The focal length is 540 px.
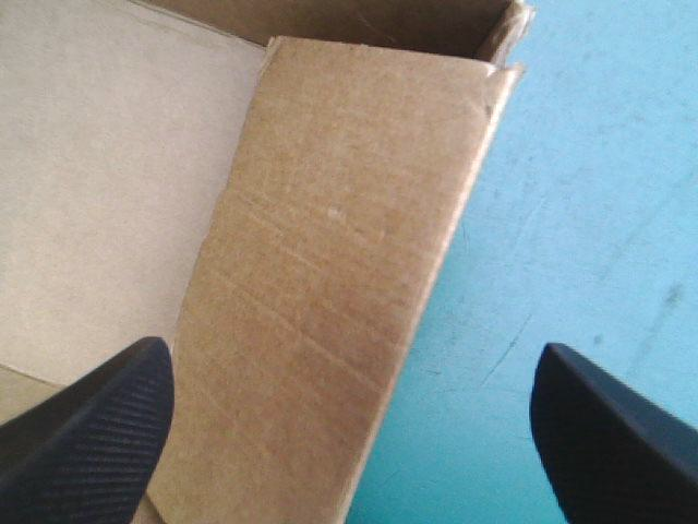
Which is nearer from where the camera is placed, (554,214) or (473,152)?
(473,152)

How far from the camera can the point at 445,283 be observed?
0.243 meters

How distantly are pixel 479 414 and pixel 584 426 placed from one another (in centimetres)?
15.9

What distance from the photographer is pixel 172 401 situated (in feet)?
0.403

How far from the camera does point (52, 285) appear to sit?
0.823 ft

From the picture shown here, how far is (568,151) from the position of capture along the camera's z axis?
232mm

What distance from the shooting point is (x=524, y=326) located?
24.4 cm

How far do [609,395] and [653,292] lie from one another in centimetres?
16.9

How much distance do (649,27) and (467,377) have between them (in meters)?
0.167

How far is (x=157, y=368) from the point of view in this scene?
0.366ft

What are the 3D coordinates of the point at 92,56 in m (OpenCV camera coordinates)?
(-0.111, -0.078, 0.235)

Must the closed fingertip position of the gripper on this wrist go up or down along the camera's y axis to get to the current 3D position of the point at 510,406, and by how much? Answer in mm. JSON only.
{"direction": "down", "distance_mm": 46}

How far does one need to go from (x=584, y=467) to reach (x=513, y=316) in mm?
148

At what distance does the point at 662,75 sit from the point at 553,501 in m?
0.195

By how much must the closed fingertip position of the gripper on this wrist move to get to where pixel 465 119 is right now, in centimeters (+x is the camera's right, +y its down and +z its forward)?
(2.6, -6.0, 0.4)

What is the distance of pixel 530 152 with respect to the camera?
0.764 ft

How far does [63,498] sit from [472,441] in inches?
8.15

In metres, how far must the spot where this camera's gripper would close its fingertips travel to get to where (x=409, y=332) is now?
0.017

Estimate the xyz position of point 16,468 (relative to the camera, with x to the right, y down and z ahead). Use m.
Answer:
(-0.042, 0.030, 0.070)

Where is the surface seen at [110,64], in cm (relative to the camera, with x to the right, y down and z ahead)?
(-10.3, -7.4, 23.5)

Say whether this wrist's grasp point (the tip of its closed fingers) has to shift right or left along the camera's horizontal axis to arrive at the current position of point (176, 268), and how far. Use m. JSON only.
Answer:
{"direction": "left", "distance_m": 0.080}

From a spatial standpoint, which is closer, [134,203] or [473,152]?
[473,152]

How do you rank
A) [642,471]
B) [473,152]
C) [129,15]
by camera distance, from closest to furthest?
[642,471] < [473,152] < [129,15]

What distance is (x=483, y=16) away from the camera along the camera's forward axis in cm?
14.6

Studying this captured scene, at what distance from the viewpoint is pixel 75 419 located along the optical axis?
8.4 cm

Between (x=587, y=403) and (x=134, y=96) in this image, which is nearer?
(x=587, y=403)

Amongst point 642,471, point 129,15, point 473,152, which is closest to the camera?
point 642,471
